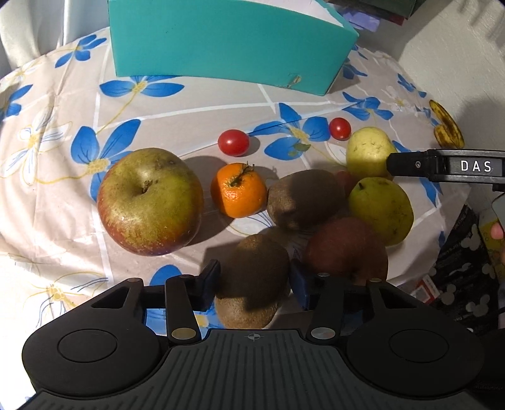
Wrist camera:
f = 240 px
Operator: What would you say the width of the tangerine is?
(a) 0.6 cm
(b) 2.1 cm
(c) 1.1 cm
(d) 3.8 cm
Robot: (d) 3.8 cm
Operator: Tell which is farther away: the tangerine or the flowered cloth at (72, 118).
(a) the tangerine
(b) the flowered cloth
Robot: (b) the flowered cloth
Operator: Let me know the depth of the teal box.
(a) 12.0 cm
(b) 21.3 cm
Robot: (b) 21.3 cm
